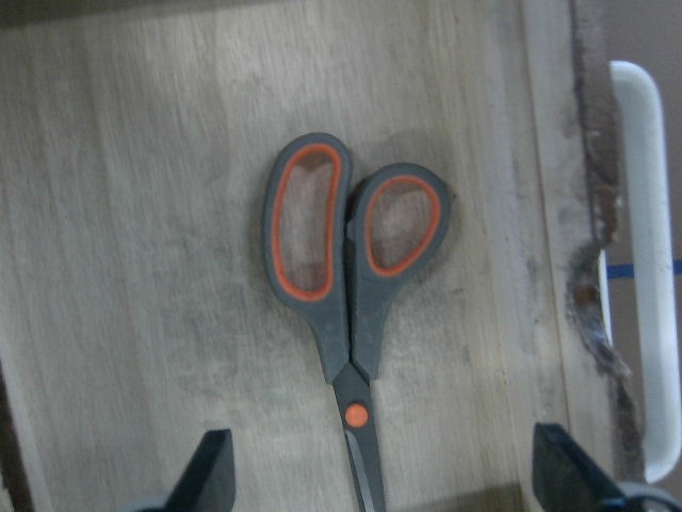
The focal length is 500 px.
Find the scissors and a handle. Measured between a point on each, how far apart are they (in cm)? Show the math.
Scissors: pixel (344, 309), depth ≈ 21.1 cm
Handle: pixel (321, 304), depth ≈ 20.7 cm
Offset across the image ≈ 1.0 cm
Depth offset = 21.1 − 20.7 = 0.4 cm
Straight-line distance = √(offset across the image² + depth offset²) = √(1.0² + 0.4²) = 1.1 cm
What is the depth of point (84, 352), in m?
0.211
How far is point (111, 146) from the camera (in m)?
0.203
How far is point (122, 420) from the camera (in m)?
0.215
